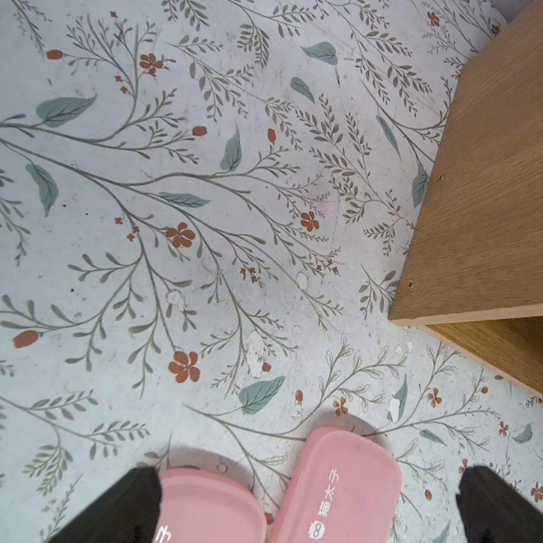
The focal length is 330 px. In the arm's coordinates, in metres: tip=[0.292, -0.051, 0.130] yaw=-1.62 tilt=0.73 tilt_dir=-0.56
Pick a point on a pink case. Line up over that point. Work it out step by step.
Pink case: pixel (326, 541)
Where the gripper would land: (239, 411)
Gap right in the image ≈ 0.051 m
Gap up in the image ≈ -0.071 m
Image right, in the arm's axes = (cos(yaw), sin(yaw)) = (cos(-1.62), sin(-1.62)) = (-0.049, -0.999)
Image up, in the arm's axes = (-sin(yaw), cos(yaw)) = (0.999, -0.049)
Move = gap right * image right + gap up * image up = 0.051 * (-0.049, -0.999) + (-0.071) * (0.999, -0.049) = (-0.073, -0.047) m
Target = tip + move = (0.292, -0.051) + (-0.073, -0.047) = (0.219, -0.098) m
Distance to move = sqrt((-0.073)^2 + (-0.047)^2) = 0.087 m
Lined up to begin with (within 0.02 m)? 0.087 >= 0.02, so no
